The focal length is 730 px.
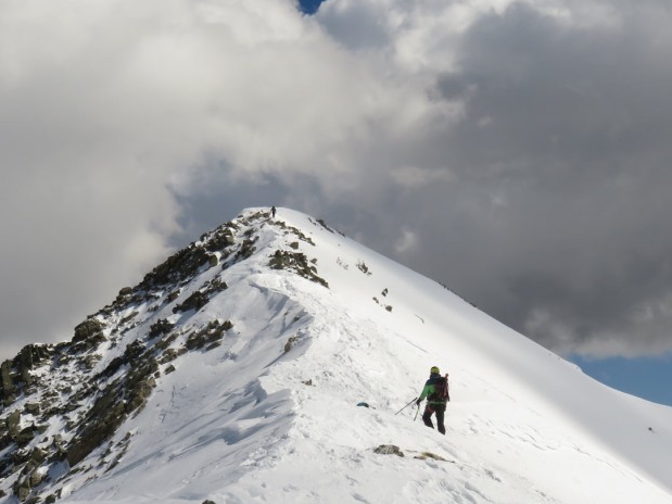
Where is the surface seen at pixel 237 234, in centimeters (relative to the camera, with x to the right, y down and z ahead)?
(-784, -134, 5784)

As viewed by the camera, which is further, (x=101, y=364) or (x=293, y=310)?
(x=101, y=364)

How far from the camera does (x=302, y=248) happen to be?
165 ft

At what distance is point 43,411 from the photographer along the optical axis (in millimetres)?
43509

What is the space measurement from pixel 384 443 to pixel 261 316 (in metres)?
17.2

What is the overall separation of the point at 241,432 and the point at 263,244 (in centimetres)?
3064

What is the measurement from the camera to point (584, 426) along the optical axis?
123 ft

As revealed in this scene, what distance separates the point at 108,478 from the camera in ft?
74.9

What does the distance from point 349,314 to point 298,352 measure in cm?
674

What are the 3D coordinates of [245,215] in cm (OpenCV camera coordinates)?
(-771, -301, 6248)

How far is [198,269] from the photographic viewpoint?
53.6 m

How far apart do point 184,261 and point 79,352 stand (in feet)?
34.4

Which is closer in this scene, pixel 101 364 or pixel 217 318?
pixel 217 318

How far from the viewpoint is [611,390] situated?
51.5 m

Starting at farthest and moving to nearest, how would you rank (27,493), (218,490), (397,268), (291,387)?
(397,268) > (27,493) > (291,387) > (218,490)

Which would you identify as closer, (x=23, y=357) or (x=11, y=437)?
(x=11, y=437)

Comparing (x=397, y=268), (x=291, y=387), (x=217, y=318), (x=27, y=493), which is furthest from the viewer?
(x=397, y=268)

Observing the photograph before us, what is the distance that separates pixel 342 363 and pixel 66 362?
29.8 metres

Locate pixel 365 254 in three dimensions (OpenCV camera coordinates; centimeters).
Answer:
(237, 31, 6026)

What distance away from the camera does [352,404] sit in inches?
913

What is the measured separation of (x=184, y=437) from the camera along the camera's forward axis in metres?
23.7

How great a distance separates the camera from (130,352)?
141 ft

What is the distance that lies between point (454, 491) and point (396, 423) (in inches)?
197
